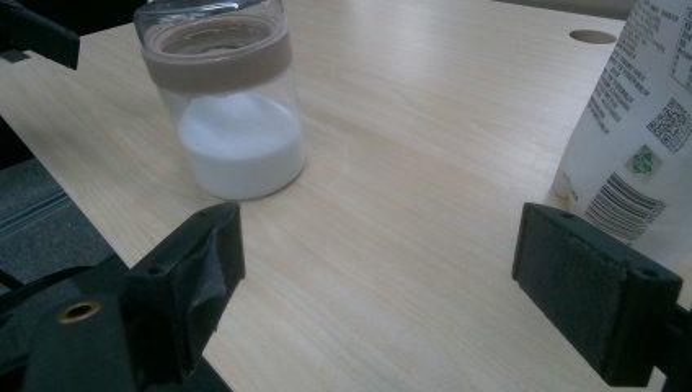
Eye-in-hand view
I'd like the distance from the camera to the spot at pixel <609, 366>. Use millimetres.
About 68 mm
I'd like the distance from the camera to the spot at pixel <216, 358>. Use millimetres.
About 156 mm
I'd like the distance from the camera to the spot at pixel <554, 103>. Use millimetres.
About 301 mm
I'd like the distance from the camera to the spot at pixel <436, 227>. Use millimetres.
About 206 mm
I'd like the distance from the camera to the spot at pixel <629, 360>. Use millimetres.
About 67 mm
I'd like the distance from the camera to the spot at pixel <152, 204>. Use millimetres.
About 237 mm
